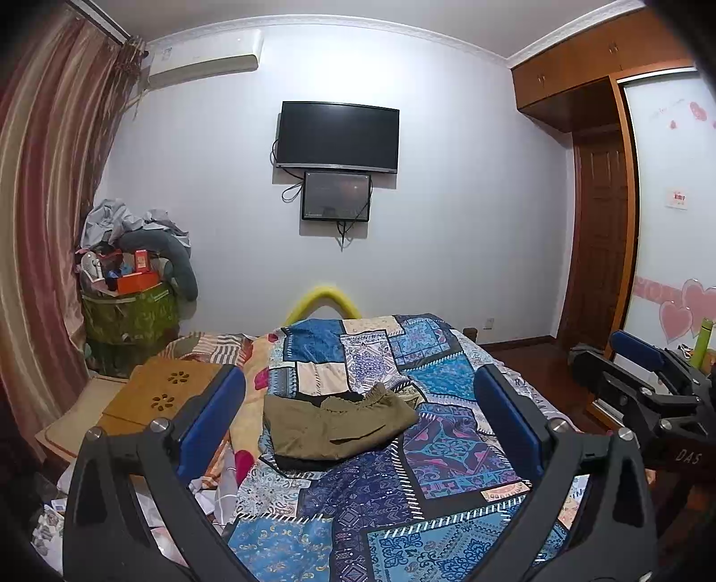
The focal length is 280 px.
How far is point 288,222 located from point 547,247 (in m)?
2.100

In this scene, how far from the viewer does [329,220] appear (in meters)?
1.588

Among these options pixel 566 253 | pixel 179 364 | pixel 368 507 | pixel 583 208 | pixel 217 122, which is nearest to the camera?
pixel 368 507

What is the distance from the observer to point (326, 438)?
20.00 inches

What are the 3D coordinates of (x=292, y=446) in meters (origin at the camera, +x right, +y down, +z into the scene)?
(-0.137, 0.321, 0.485)

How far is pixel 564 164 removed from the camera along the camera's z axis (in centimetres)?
181.5

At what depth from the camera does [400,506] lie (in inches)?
11.51

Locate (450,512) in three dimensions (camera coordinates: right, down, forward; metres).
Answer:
(0.123, 0.304, 0.265)

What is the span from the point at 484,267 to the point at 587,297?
1.063 meters

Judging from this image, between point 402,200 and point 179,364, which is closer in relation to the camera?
point 179,364

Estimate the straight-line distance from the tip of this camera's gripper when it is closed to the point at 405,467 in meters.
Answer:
0.377

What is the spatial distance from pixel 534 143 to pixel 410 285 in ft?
5.402

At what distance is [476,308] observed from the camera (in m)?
1.974

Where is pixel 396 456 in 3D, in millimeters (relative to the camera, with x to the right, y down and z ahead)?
(66, 298, 422)

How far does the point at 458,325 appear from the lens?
1984mm

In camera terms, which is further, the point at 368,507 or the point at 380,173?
the point at 380,173

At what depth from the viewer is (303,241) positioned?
1.642 meters

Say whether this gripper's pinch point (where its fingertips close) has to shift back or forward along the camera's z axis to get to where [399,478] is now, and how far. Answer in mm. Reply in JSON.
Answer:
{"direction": "forward", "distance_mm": 223}

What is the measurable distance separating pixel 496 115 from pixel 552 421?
230.8 centimetres

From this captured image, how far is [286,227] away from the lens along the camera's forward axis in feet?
5.270

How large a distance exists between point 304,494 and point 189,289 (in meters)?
1.531

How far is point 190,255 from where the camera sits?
5.020 feet

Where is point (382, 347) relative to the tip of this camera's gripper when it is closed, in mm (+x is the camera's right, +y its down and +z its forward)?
(80, 169, 806)

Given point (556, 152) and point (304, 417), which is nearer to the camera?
point (304, 417)

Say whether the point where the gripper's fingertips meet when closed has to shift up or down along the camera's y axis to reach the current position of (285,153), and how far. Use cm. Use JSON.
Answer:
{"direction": "up", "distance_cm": 82.3}

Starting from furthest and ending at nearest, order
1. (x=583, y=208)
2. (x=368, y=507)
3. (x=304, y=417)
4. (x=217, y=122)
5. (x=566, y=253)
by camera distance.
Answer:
1. (x=566, y=253)
2. (x=583, y=208)
3. (x=217, y=122)
4. (x=304, y=417)
5. (x=368, y=507)

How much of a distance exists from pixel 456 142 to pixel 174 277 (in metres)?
2.054
